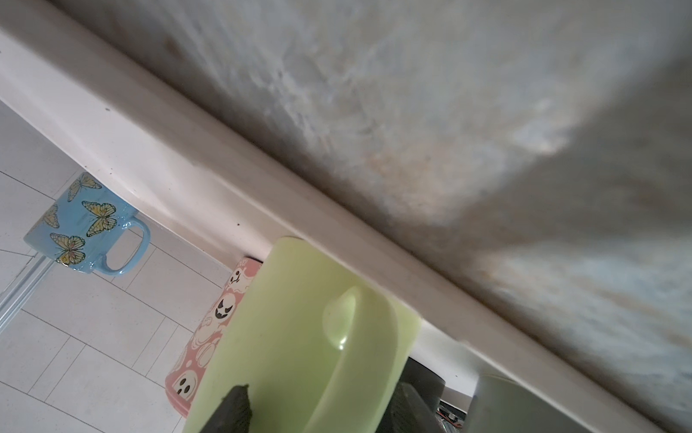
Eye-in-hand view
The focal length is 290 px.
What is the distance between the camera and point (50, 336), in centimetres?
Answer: About 58.5 centimetres.
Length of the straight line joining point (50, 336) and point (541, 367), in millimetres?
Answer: The distance is about 913 millimetres.
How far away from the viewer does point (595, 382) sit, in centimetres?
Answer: Point (595, 382) sits about 9.8 centimetres away.
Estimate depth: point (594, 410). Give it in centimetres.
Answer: I'd estimate 8.5 centimetres.
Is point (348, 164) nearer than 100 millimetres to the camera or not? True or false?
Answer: true
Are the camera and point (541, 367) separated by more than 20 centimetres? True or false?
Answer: false
